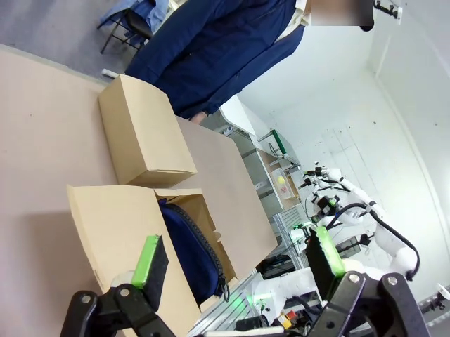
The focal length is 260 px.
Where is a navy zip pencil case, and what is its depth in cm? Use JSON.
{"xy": [190, 248], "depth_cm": 46.1}
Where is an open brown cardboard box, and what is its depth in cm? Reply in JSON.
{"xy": [123, 232], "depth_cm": 32.4}
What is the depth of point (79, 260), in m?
0.341
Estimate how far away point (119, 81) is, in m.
0.500
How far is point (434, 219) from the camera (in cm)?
256.7
